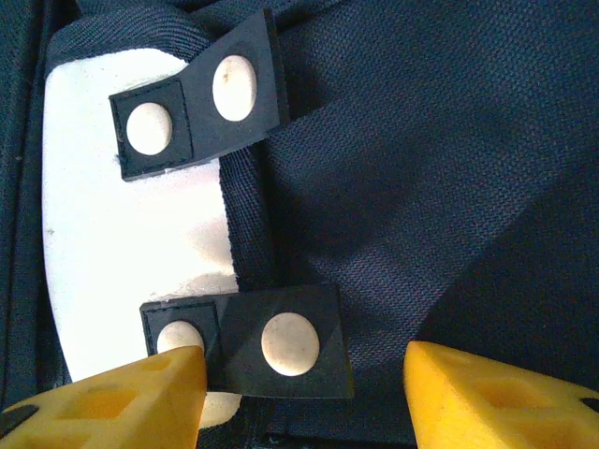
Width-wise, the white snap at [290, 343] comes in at 0.5 in.
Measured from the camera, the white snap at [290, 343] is 3.2 in away.
